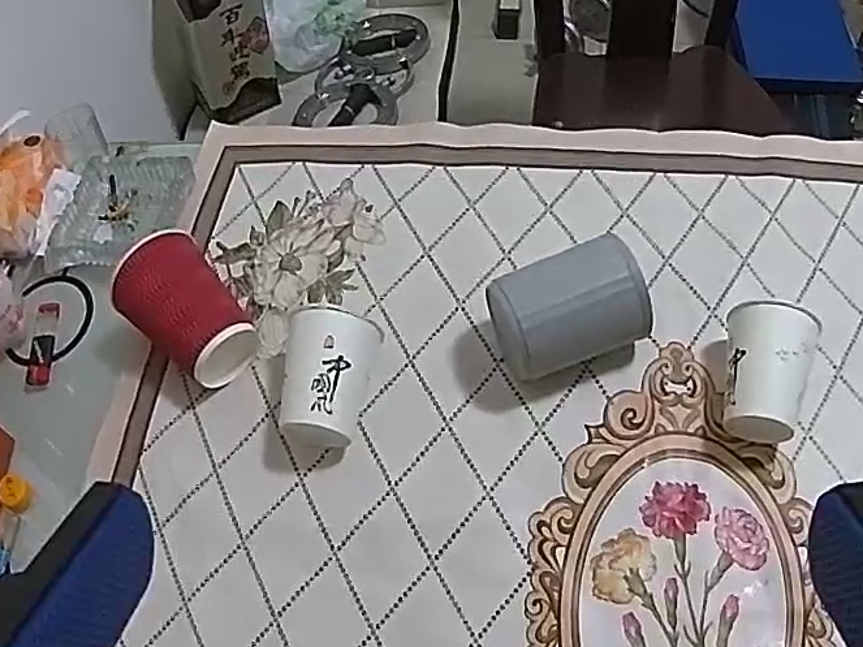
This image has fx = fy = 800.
Q: If you edit the photo so the red cup at (180,306) and the grey cup at (568,306) trade places, would the red cup at (180,306) then be on the right or left of the grey cup at (568,306)?
A: Right
Q: To find the grey cup at (568,306) in a copy of this photo rotated 180 degrees, should you look on the right or left?
A: Left
Q: Which way does the red cup at (180,306) travel if it's shoved inward, toward the photo's middle, right or left?
A: Right
